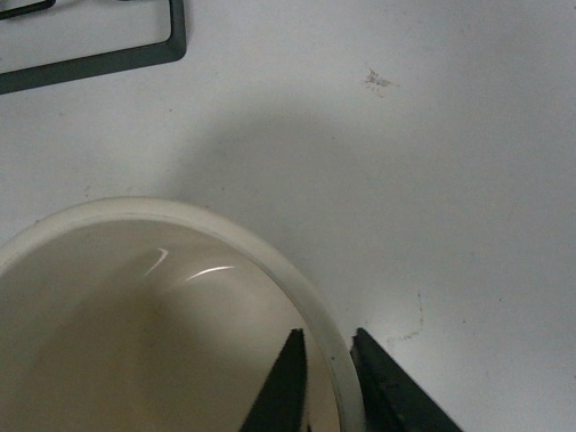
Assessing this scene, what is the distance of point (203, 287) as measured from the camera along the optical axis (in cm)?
15.5

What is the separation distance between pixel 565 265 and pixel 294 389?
13.1 cm

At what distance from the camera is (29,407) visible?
10.8 centimetres

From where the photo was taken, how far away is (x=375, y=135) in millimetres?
179

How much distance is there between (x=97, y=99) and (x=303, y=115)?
9.1cm

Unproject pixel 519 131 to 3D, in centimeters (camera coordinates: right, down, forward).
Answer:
(8.6, -3.1, 17.3)

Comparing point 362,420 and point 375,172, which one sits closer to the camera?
point 362,420

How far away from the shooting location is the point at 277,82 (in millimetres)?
188

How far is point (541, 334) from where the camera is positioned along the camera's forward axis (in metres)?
0.16

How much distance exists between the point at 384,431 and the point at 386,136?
0.13m

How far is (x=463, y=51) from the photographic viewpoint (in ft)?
0.59

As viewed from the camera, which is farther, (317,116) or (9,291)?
(317,116)

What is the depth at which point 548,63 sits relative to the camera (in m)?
0.18

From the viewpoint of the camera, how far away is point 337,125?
18.2cm

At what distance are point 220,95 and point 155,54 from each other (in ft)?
0.11

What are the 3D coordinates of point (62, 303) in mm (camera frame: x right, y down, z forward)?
(-58, 22, 112)

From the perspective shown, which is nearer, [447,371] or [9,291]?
[9,291]
